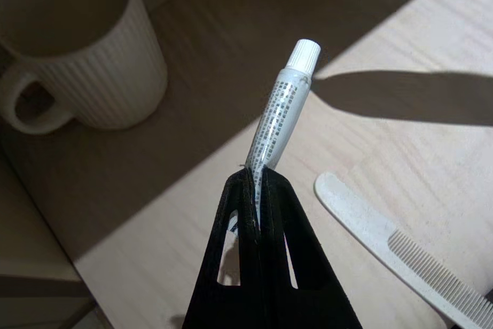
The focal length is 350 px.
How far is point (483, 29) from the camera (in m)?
0.282
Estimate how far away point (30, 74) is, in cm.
23.2
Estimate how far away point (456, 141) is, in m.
0.258
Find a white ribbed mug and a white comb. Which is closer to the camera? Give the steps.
White ribbed mug: pixel (74, 39), depth ~ 25.9 cm
White comb: pixel (416, 268), depth ~ 23.3 cm
Compare the depths: 23.3 < 25.9
Answer: white comb
